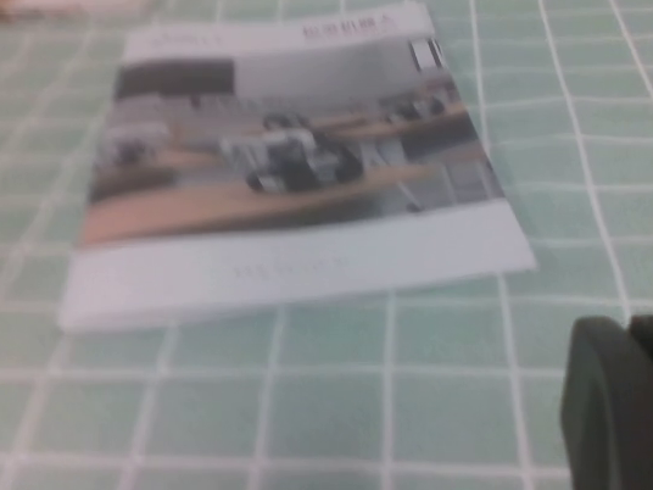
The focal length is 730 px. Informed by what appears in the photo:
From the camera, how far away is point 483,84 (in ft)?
1.411

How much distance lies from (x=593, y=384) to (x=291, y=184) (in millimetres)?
292

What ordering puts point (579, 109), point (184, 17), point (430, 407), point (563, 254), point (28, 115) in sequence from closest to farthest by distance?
point (430, 407), point (563, 254), point (579, 109), point (28, 115), point (184, 17)

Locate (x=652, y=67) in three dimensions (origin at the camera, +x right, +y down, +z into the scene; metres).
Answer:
(0.186, -0.101, 0.422)

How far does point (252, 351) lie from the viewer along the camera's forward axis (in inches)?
11.80

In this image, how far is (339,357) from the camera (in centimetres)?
29.1

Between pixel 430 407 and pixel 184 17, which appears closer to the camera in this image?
pixel 430 407

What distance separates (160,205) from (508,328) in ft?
0.596

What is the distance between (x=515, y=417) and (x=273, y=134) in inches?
8.48

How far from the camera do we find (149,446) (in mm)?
273

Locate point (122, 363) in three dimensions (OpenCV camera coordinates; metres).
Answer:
(-0.084, 0.049, 0.304)

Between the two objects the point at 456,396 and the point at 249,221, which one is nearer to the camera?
the point at 456,396

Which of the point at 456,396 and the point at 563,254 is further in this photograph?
the point at 563,254

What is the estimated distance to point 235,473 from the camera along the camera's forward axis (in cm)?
26.0

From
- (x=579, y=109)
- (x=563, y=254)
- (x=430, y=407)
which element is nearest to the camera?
(x=430, y=407)

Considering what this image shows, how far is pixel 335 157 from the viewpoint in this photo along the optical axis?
38.8 cm

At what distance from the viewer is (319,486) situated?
0.827 feet

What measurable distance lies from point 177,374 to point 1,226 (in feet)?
0.500

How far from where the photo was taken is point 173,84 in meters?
0.456

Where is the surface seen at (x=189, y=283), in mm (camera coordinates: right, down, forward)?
(-61, 17, 328)

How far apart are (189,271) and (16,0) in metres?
0.381

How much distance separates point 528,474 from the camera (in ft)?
0.804

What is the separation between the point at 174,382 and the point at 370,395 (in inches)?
3.09
